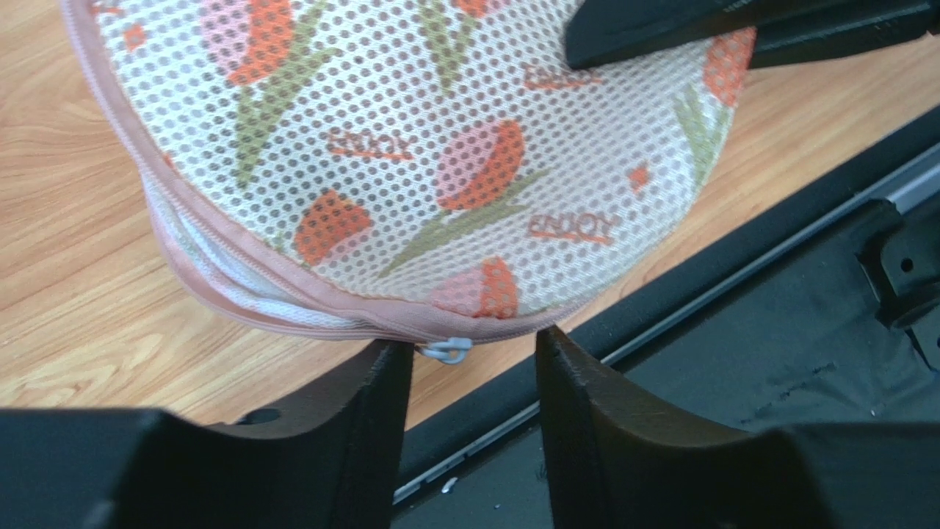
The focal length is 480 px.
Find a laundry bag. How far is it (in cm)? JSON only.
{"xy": [413, 184], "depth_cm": 12.6}
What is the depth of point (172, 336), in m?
0.179
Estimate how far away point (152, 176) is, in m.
0.125
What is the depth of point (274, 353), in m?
0.184
